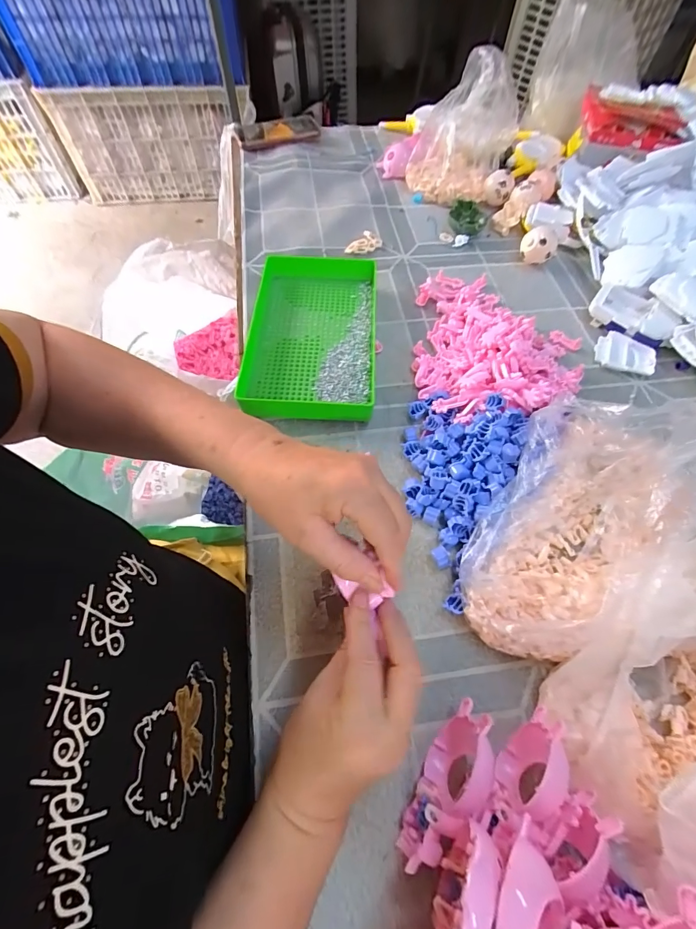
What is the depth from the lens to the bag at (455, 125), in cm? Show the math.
Edges: (507, 59), (426, 201)
Real span across the view ≈ 25.8 cm
Span in pixels = √((507 - 426)² + (201 - 59)²) = 163 px
Focal length ≈ 390 px
Depth = focal length · real span / span in pixels = 390 · 25.8 / 163 = 61.7 cm
